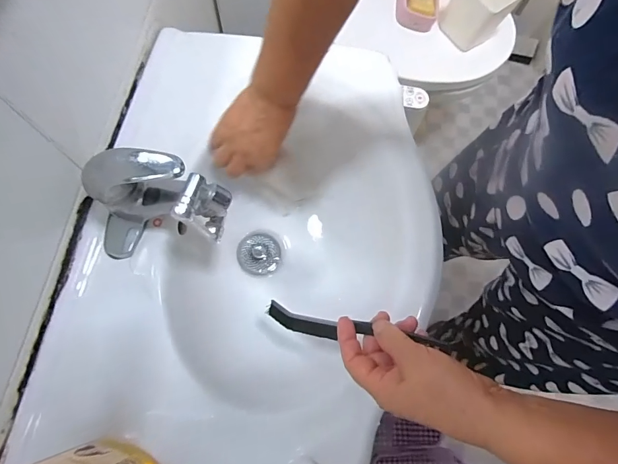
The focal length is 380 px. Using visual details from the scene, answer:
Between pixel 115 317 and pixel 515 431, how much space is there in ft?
1.334

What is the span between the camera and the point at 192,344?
0.459 m

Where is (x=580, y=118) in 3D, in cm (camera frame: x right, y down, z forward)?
(14.8, -6.2, 20.5)

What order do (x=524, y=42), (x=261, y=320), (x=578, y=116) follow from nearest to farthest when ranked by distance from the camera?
(x=578, y=116) → (x=261, y=320) → (x=524, y=42)

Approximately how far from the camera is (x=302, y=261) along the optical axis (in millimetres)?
553

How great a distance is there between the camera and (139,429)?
1.262 feet

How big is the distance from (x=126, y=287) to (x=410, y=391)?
13.29 inches

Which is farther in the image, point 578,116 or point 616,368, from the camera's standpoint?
point 616,368

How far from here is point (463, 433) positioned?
268mm

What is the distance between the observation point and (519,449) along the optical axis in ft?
0.815

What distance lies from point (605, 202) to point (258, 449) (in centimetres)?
35.6

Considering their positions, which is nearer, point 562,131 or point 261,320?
point 562,131

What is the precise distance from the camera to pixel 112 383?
0.406 m

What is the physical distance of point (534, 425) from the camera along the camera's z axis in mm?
253

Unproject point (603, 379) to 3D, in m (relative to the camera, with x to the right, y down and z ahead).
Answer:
(0.352, 0.177, 0.452)

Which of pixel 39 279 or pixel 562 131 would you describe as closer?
pixel 562 131

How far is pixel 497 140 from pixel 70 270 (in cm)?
54.3

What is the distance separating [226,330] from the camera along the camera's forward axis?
1.576ft

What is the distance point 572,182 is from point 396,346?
176 millimetres

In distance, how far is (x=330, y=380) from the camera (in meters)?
0.421

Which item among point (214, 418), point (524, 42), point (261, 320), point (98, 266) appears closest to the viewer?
point (214, 418)

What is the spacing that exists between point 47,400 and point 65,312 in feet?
0.293

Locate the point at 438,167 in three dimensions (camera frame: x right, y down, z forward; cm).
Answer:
(40.9, -20.4, 119.3)
